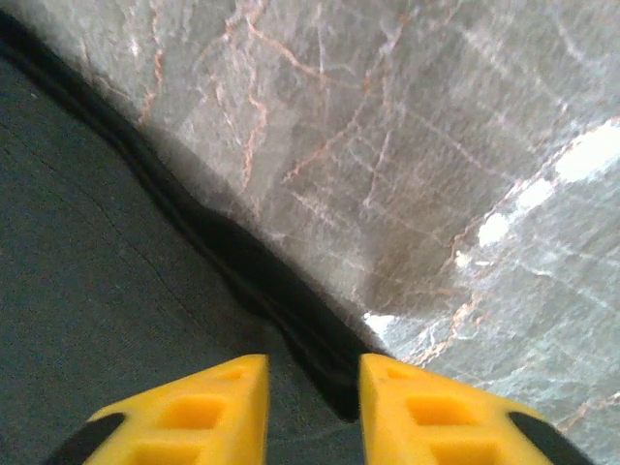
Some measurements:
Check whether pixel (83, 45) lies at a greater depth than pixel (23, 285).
No.
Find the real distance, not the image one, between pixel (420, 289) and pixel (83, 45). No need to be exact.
0.10m.
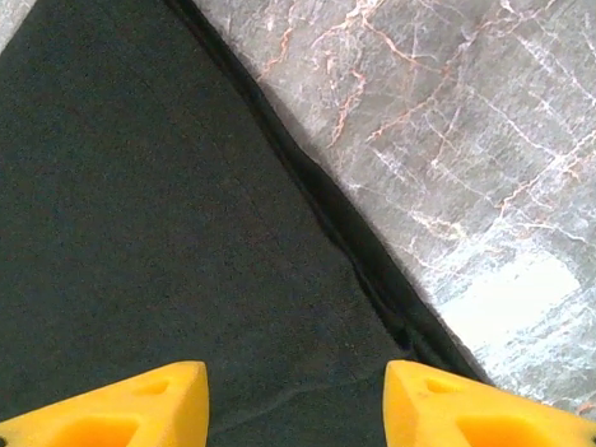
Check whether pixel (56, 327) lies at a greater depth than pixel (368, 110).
Yes.
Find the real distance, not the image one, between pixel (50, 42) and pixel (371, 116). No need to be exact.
0.11m.
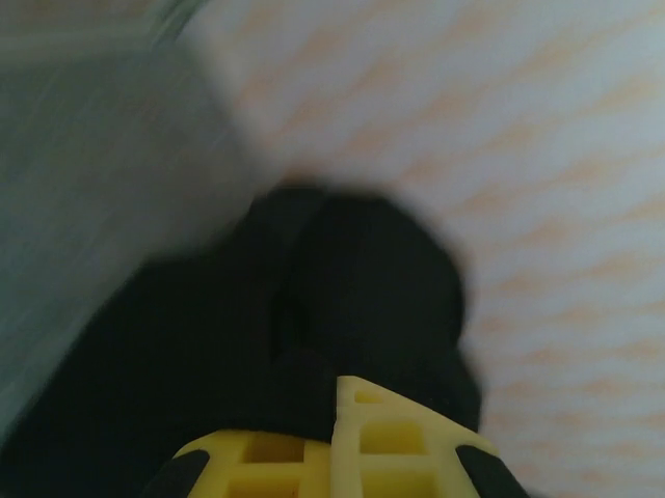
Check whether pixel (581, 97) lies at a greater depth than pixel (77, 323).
Yes.
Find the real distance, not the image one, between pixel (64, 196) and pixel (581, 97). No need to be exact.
0.56m.
